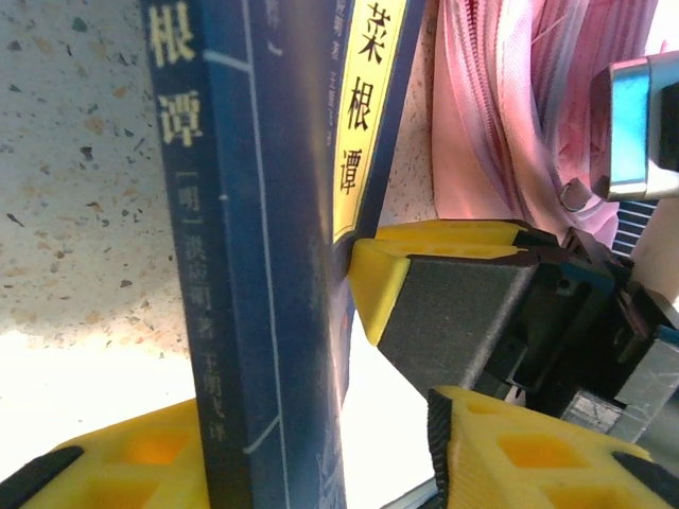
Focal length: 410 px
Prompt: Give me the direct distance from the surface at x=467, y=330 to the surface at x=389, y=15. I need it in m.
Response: 0.105 m.

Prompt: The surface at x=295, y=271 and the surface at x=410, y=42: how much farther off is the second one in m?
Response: 0.081 m.

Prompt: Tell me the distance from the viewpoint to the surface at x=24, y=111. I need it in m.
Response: 0.083 m.

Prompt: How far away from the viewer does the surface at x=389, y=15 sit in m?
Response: 0.134 m.

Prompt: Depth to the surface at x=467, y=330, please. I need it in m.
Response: 0.129 m.

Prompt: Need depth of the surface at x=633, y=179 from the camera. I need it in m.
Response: 0.118 m.

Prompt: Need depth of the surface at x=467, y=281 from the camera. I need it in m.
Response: 0.126 m.

